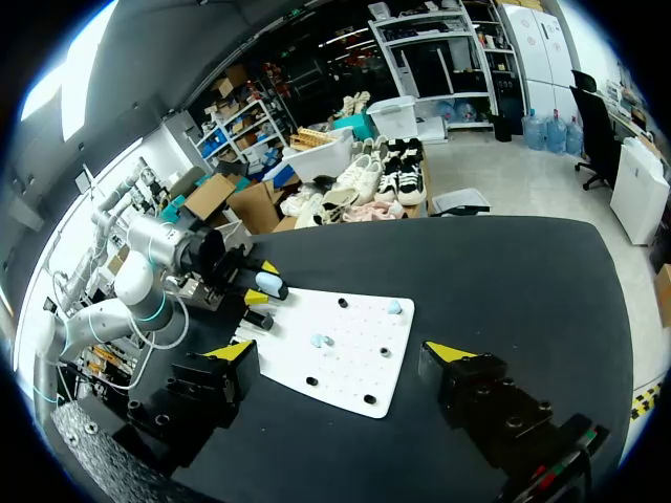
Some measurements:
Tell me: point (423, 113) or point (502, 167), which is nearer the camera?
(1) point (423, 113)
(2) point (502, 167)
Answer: (2)
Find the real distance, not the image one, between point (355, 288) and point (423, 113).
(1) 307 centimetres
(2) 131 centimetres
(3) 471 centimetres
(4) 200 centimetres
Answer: (1)
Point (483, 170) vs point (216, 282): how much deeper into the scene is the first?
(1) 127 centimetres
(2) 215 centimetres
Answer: (1)
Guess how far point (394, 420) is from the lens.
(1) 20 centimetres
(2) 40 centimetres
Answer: (1)
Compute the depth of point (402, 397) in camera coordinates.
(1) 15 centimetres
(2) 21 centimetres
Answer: (2)
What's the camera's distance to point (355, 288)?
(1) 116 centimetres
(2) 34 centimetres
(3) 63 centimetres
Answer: (2)
